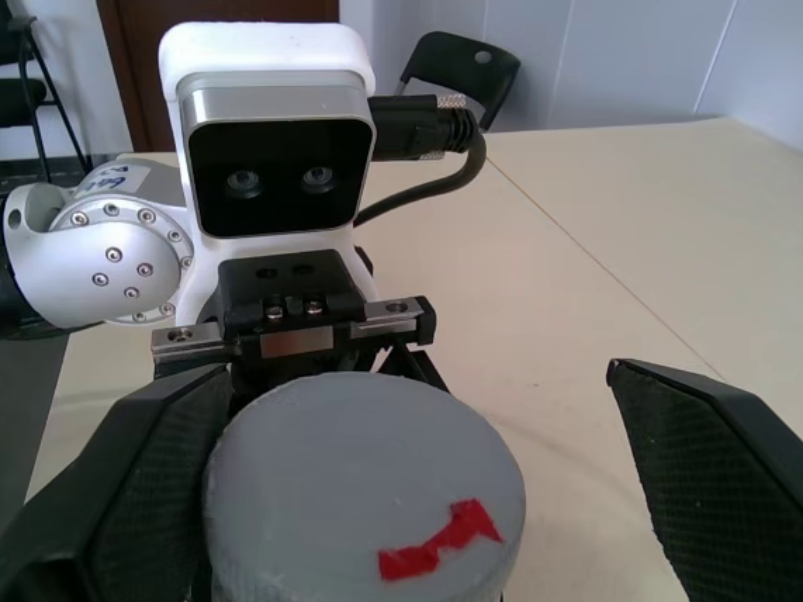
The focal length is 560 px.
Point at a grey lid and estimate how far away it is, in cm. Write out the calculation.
Position in the image: (360, 492)
Endpoints: (204, 523), (523, 523)
Span in the image = 523 - 204 = 319 px
True span ≈ 4.3 cm
Distance = focal length * true span / span in the image = 560 * 4.3 / 319 = 7.5 cm
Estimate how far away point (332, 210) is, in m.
0.15
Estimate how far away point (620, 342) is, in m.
0.37
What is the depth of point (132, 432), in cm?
6.8
